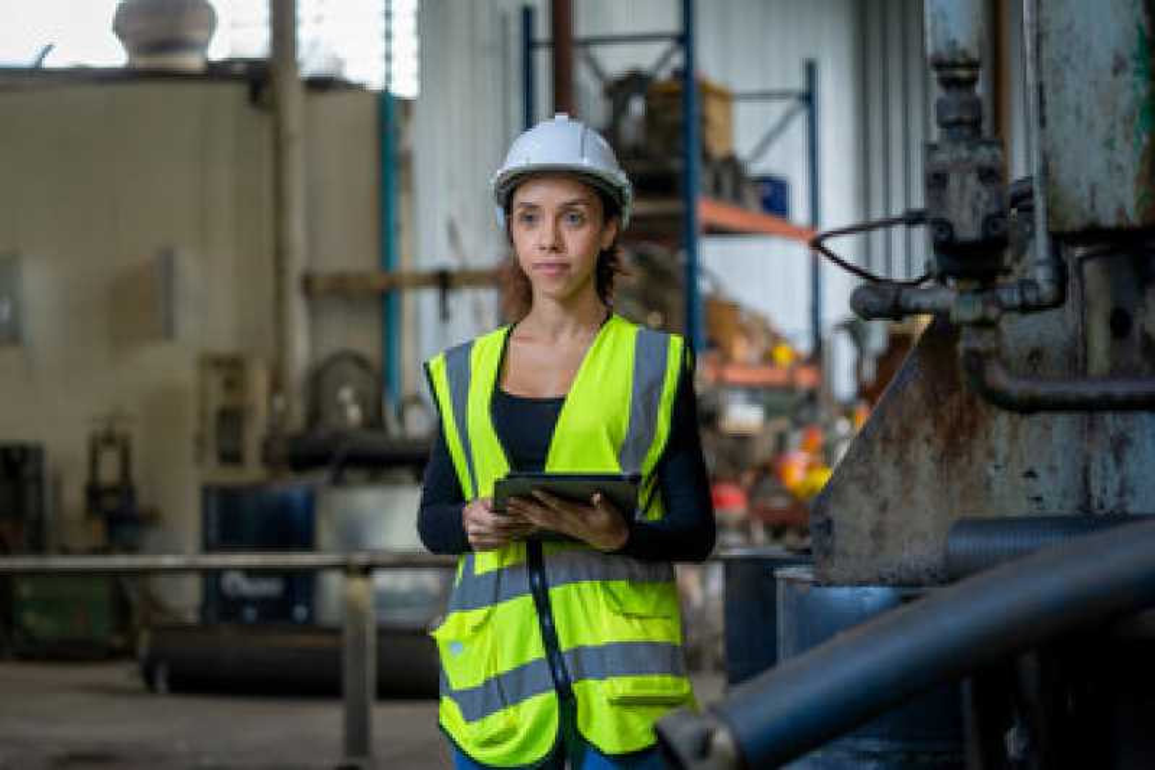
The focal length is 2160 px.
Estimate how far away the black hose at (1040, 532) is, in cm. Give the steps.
Endpoints: (951, 577), (1151, 515)
True size ~ 20.0 cm
Size in pixels = sqrt((1151 - 951)**2 + (577 - 515)**2) = 209 px
Distance = focal length * true size / size in pixels = 2160 * 20.0 / 209 = 206.7 cm
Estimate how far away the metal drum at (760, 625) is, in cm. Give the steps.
Endpoints: (747, 550), (747, 680)
True size ~ 27.9 cm
Size in pixels = 680 - 550 = 130 px
Distance = focal length * true size / size in pixels = 2160 * 27.9 / 130 = 463.6 cm
